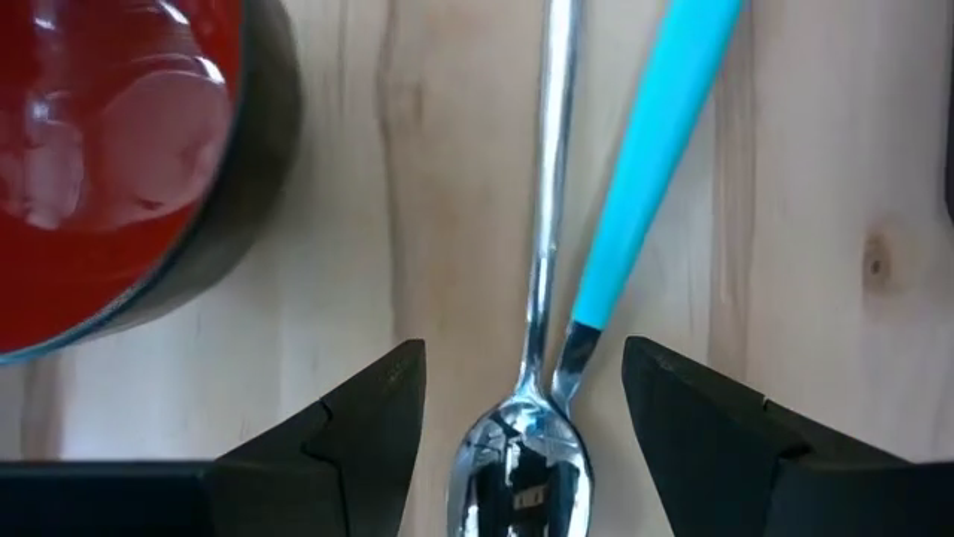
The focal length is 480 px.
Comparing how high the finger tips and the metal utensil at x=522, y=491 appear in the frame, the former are higher.
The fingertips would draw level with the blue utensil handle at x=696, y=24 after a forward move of 0.047 m.
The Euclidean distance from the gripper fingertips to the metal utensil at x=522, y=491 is 0.044 m.
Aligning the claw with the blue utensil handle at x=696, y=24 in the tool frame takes 0.048 m right and 0.074 m up.
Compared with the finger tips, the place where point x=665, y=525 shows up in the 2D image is lower.
